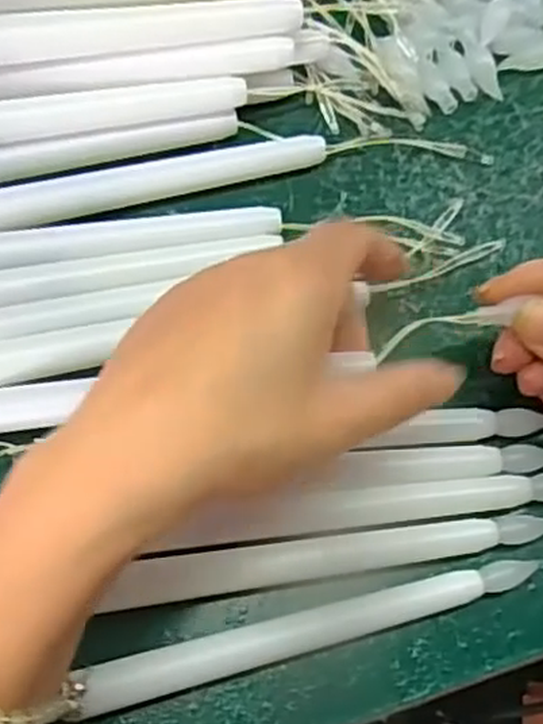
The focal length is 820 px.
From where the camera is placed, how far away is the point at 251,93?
354 millimetres

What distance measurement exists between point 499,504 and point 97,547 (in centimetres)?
16.2

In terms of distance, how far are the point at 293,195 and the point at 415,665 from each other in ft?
0.632

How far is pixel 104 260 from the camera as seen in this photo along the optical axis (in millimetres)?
337

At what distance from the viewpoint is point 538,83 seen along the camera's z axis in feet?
1.236

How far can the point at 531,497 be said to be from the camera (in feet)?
0.990

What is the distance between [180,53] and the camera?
1.128 feet

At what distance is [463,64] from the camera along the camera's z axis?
1.214 feet

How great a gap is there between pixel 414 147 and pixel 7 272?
173 mm

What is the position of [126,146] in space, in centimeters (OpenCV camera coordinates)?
(-6.0, -8.3, 34.5)

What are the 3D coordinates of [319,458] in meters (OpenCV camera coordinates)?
(0.013, 0.029, 0.233)

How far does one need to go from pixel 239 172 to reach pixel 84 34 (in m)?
0.078

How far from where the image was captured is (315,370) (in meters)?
0.233

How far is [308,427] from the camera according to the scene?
8.99 inches

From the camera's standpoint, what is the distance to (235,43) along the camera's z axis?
1.125 feet

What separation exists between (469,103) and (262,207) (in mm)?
100

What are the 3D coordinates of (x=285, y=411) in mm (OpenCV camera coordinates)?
(3, 15, 224)
